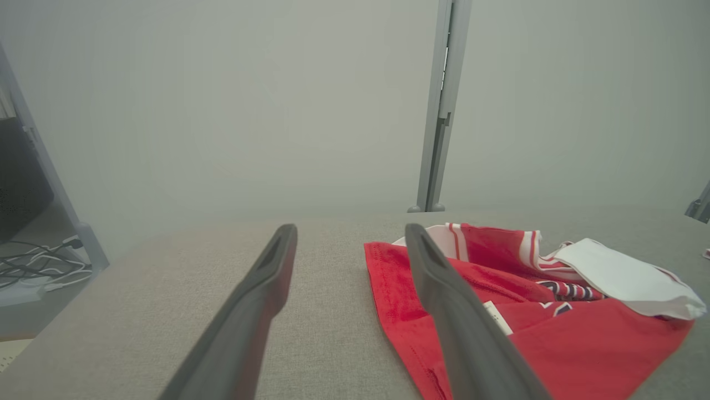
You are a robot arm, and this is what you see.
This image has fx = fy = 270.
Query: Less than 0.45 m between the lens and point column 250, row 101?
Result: no
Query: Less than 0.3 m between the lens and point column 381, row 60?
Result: no
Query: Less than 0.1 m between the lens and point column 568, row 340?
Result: no
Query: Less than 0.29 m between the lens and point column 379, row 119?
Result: no
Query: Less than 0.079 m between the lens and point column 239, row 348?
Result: yes
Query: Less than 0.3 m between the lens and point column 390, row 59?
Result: no
